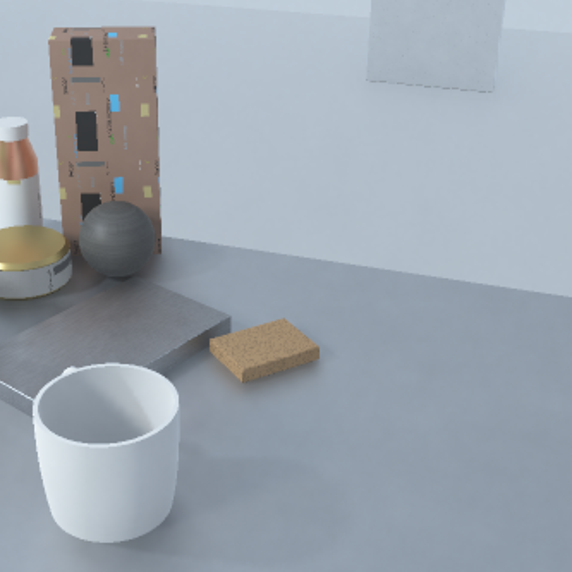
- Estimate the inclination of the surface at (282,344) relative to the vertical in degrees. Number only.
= 90
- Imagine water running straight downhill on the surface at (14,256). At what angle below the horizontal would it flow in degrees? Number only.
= 2
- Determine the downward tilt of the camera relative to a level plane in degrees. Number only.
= 28
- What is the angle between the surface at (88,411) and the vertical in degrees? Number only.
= 3
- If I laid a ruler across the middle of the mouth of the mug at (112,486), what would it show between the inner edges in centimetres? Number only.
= 8.0
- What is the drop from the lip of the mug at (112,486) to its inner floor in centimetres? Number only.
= 6.8
